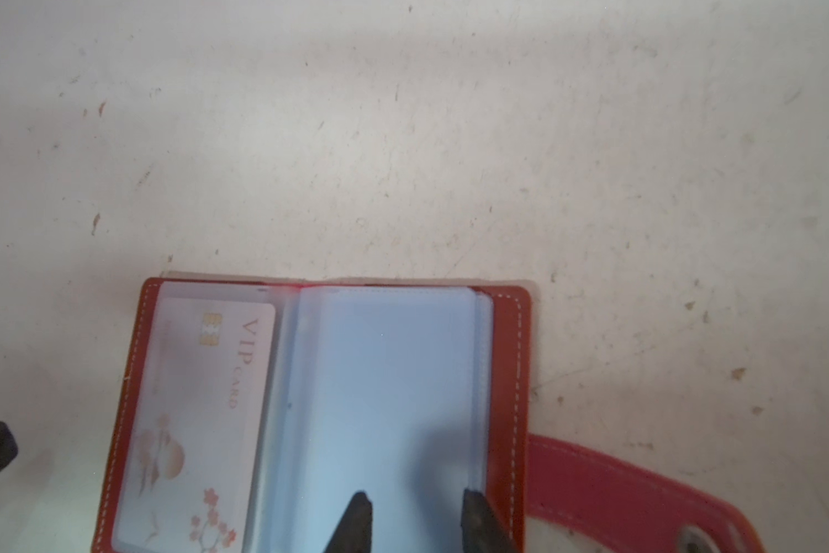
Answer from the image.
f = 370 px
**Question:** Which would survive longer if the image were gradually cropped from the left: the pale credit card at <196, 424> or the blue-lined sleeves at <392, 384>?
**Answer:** the blue-lined sleeves

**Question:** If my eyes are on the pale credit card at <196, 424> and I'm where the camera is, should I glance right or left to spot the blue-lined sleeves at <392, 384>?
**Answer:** right

